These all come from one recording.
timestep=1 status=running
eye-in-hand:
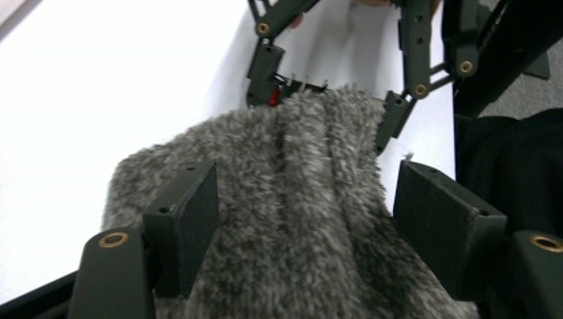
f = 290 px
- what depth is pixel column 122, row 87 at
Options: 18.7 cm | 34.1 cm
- 18.7 cm
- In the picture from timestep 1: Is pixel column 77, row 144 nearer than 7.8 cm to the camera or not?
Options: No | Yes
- No
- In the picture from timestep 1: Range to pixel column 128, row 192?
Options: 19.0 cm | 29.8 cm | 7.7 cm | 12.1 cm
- 12.1 cm
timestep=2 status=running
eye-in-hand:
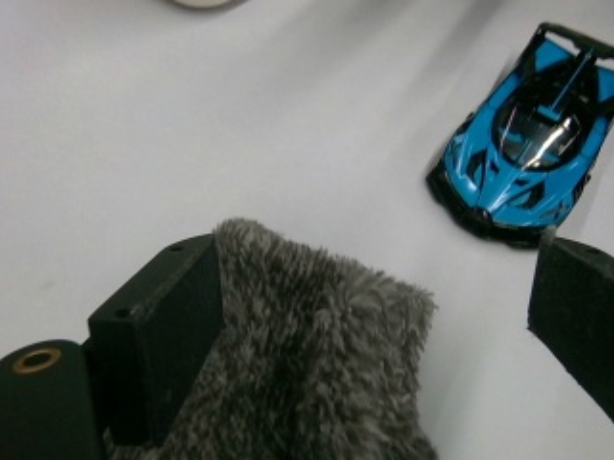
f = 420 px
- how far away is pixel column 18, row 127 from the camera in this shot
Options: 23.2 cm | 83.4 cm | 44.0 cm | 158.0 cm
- 23.2 cm
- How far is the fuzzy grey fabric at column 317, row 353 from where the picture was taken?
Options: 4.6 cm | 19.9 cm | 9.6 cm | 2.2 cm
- 9.6 cm
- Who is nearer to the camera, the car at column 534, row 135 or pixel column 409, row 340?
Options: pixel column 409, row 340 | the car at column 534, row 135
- pixel column 409, row 340
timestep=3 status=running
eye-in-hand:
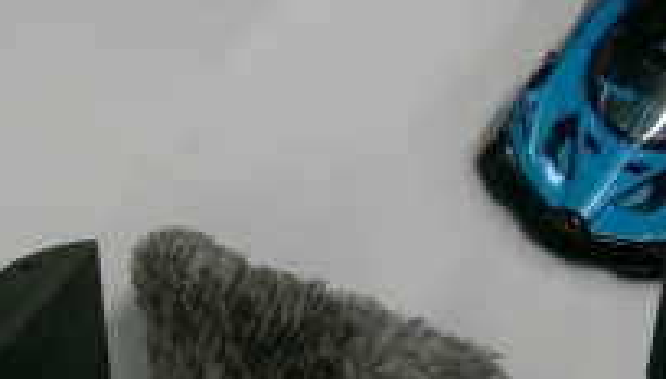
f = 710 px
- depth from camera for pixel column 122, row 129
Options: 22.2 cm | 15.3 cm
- 22.2 cm
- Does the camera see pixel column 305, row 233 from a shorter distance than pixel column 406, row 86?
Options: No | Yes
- Yes
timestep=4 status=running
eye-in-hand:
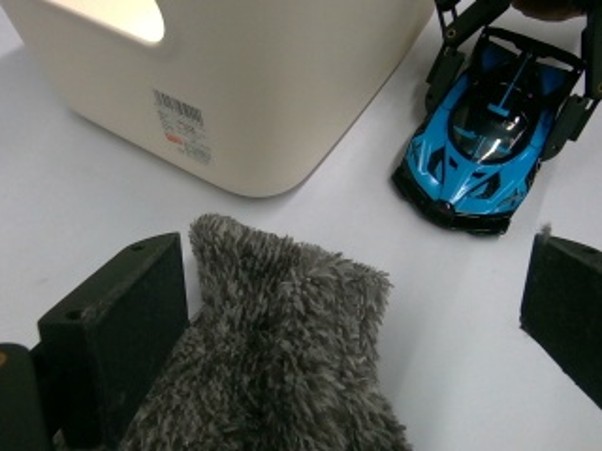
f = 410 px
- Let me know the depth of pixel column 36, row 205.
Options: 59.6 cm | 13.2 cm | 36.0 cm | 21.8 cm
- 21.8 cm
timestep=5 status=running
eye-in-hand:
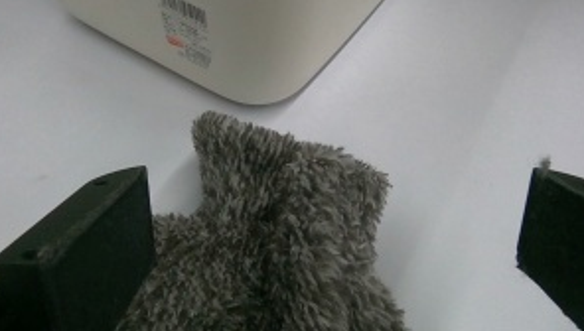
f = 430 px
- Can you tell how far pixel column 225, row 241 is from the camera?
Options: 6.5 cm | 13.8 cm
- 13.8 cm
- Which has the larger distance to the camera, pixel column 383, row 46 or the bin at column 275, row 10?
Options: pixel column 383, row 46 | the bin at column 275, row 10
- pixel column 383, row 46
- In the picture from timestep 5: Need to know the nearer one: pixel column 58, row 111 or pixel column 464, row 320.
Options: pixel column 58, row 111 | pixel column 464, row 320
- pixel column 464, row 320
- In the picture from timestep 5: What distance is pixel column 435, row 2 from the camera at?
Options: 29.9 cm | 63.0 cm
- 29.9 cm
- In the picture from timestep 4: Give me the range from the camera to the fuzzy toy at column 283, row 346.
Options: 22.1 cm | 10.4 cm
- 10.4 cm
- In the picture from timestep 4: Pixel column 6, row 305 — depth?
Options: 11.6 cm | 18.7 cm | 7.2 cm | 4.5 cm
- 18.7 cm
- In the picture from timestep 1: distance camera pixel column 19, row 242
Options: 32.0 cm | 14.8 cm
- 14.8 cm
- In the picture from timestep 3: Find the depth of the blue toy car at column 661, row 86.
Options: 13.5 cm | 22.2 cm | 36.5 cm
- 22.2 cm
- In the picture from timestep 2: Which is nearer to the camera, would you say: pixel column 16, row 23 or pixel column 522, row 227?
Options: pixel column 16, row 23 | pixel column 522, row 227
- pixel column 522, row 227
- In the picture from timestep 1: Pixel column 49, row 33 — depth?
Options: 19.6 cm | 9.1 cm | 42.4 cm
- 19.6 cm
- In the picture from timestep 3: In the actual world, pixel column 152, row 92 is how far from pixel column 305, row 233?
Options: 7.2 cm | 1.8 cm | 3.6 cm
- 7.2 cm
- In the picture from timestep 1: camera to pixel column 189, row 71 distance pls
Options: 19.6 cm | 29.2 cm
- 19.6 cm
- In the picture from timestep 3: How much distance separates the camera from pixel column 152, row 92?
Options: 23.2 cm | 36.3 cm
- 23.2 cm
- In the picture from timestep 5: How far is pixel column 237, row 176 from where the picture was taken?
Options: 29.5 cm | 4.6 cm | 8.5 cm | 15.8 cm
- 15.8 cm
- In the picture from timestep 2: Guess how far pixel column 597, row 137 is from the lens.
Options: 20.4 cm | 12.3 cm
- 20.4 cm
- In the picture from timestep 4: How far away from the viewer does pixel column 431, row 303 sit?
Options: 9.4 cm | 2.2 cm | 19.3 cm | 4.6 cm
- 19.3 cm
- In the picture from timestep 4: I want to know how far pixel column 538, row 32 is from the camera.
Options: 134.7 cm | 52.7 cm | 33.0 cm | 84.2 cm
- 33.0 cm
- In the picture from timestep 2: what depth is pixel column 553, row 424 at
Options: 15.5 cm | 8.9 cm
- 15.5 cm
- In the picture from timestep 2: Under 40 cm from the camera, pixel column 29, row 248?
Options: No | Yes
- Yes
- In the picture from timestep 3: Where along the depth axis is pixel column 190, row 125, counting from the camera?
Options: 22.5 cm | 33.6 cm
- 22.5 cm
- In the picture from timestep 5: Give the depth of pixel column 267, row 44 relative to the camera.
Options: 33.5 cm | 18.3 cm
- 18.3 cm
